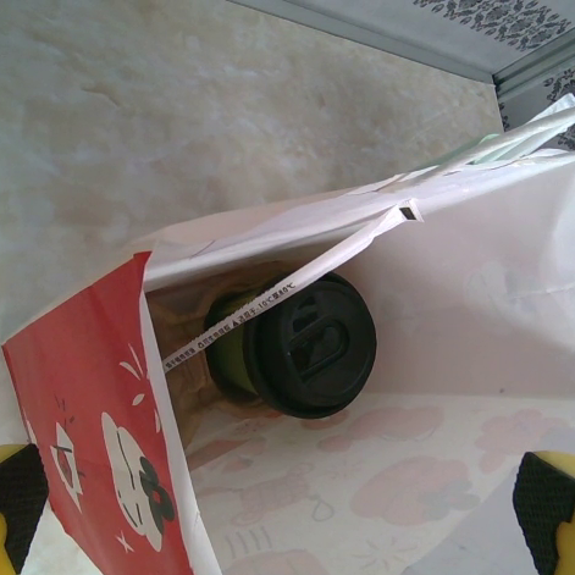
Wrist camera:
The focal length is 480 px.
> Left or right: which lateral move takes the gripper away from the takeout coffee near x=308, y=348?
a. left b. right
a.
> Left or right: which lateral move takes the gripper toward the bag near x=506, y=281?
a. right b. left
a.
